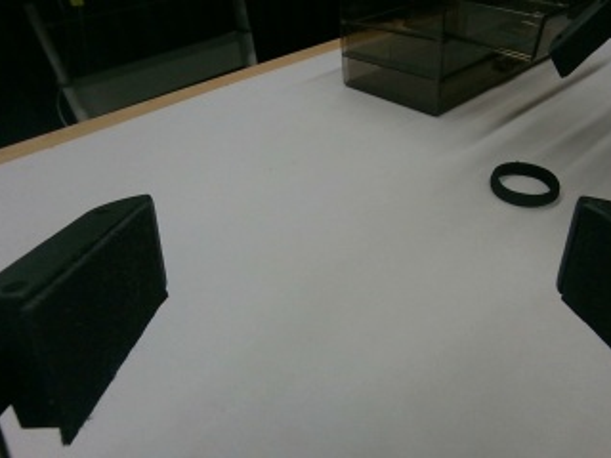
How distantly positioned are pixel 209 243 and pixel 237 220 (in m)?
0.028

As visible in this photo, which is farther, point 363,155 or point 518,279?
point 363,155

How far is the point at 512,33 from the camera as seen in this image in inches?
11.66

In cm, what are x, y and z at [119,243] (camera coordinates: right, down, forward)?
(-3.4, 0.3, 7.7)

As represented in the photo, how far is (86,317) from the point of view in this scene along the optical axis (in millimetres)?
69

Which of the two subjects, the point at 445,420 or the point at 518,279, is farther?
the point at 518,279

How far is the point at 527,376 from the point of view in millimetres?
174

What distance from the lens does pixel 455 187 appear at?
0.952 feet

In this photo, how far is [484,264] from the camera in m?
0.230

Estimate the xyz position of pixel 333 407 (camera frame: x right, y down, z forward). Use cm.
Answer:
(1.2, 7.6, 17.6)

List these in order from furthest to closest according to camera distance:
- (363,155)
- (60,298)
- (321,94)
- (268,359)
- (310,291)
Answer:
(321,94) → (363,155) → (310,291) → (268,359) → (60,298)

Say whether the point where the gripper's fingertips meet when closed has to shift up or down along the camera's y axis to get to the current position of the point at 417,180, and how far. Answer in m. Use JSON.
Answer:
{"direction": "up", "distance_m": 0.043}

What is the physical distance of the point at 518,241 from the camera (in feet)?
0.787

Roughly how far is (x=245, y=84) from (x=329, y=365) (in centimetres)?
41.2

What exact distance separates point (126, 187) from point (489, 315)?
0.287 metres

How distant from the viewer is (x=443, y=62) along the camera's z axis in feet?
1.155

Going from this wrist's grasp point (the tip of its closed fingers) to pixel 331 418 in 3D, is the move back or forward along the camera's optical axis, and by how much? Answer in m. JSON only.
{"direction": "forward", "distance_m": 0.060}

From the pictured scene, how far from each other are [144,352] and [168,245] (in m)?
0.085

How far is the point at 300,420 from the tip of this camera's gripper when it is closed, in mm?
98

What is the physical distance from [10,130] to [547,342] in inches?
73.75

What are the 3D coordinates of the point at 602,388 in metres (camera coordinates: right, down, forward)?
(0.125, 0.067, 0.166)

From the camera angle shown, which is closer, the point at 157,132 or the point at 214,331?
the point at 214,331

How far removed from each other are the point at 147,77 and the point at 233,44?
12.83 inches

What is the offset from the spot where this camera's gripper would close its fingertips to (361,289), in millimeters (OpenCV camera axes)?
(14, 27, 115)

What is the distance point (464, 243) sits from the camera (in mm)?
244

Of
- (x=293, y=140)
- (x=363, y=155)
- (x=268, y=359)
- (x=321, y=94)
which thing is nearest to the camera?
(x=268, y=359)

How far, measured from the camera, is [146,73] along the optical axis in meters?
1.479
